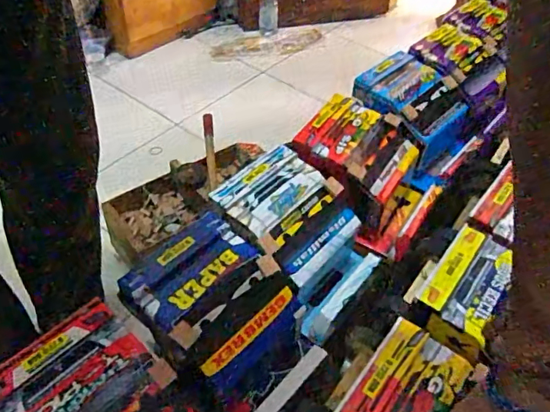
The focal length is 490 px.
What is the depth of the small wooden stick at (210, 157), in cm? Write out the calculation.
Edge pixels: (207, 113), (213, 190)
True span ~ 17.7 cm
Apparent span = sqrt((213 - 207)**2 + (190 - 113)**2) = 77 px
Distance from the camera = focal length * true span / apparent span = 490 * 17.7 / 77 = 112.6 cm
